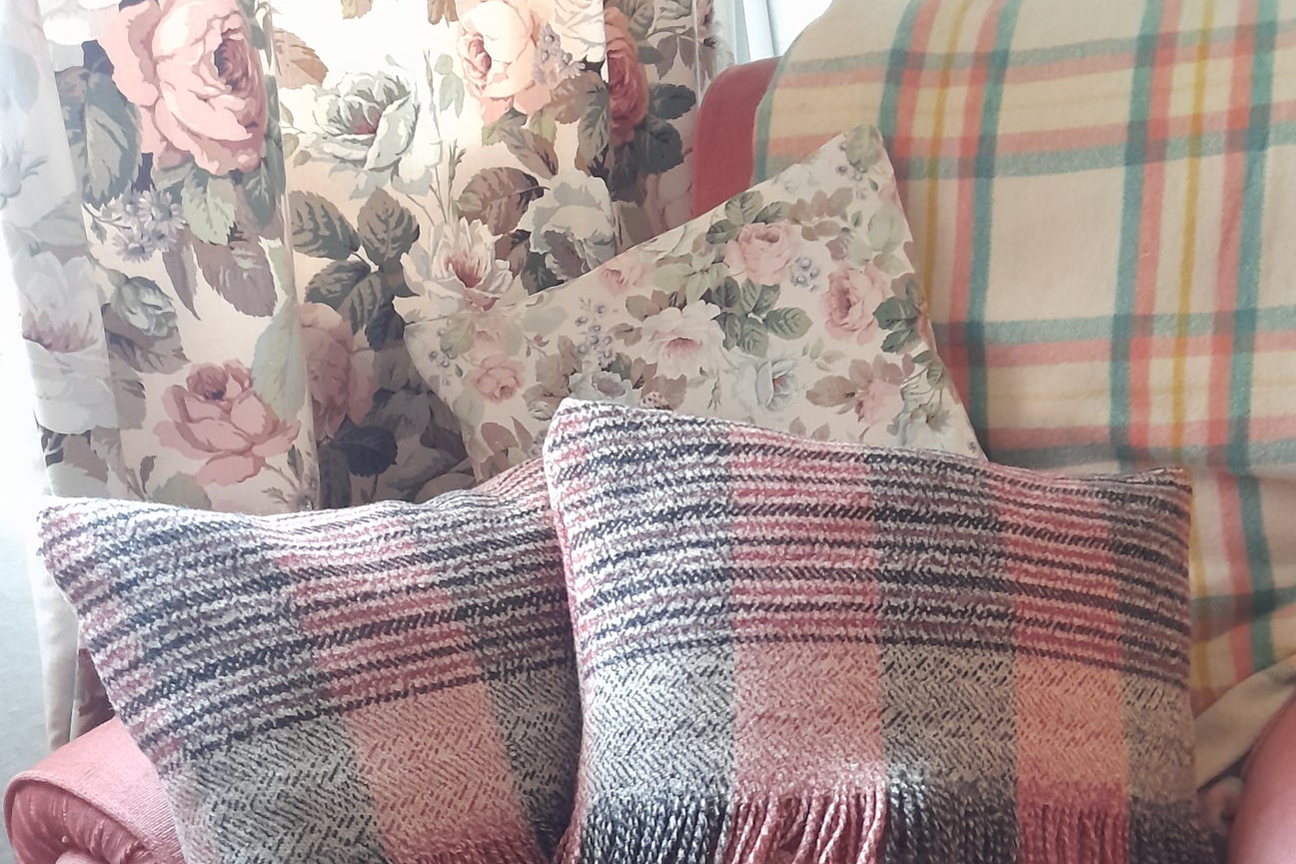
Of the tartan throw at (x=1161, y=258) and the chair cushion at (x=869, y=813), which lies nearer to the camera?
I'd say the chair cushion.
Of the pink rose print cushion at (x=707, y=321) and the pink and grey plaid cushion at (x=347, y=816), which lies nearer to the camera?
I'd say the pink and grey plaid cushion.
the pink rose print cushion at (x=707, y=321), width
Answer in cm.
About 38.1 centimeters across.
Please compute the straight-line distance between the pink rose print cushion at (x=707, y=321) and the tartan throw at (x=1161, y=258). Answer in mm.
Around 331 millimeters, point to point.
